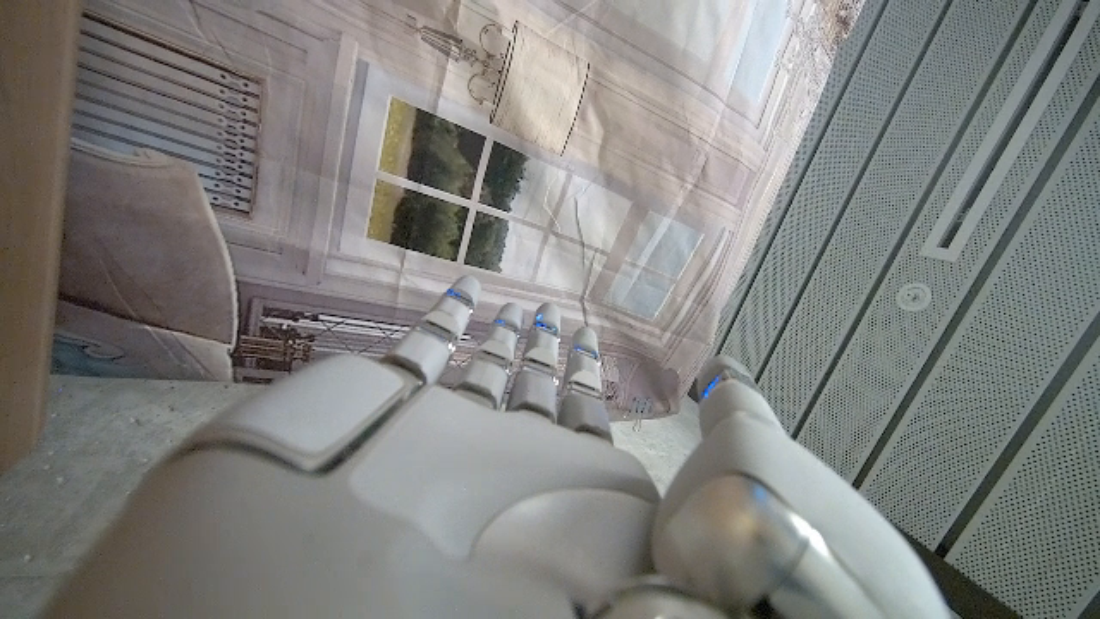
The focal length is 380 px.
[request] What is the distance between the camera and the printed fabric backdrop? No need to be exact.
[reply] Roughly 17 in.
